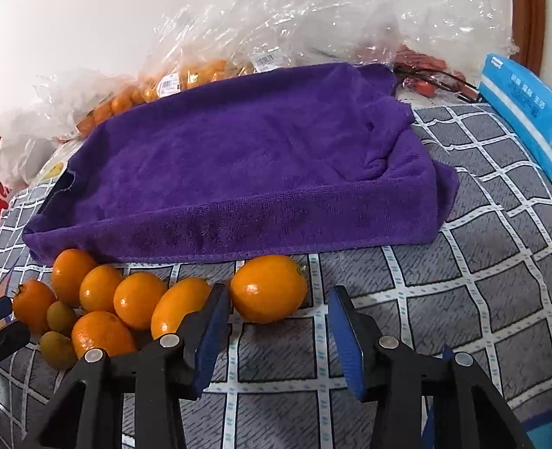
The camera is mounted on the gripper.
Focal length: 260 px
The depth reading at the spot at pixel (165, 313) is 11.0 centimeters.
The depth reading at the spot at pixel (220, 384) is 10.4 centimeters.
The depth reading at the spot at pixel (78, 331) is 10.0 centimeters.
